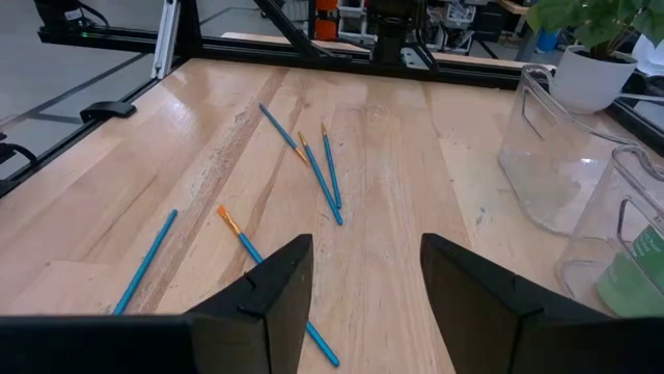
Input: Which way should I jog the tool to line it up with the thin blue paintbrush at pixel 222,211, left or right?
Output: Hmm, left.
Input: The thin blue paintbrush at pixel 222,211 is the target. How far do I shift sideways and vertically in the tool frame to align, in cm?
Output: It's 11.3 cm left and 6.9 cm down in the gripper's frame.
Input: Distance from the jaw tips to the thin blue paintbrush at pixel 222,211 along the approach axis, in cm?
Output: About 18.1 cm, forward only.
